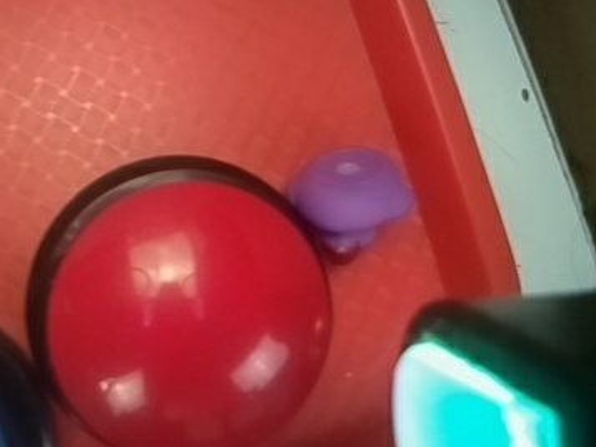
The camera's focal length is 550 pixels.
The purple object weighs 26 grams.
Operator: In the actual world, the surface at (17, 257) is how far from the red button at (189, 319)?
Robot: around 6.2 cm
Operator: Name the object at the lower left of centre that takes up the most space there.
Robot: A shiny red dome-shaped button
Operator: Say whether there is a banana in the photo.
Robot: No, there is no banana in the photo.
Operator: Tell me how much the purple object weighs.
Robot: The purple object weighs 26 grams.
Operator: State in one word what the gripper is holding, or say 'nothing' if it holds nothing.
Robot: Nothing
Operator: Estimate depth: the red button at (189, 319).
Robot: around 12.7 cm
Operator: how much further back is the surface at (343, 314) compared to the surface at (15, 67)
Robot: around 3.2 cm
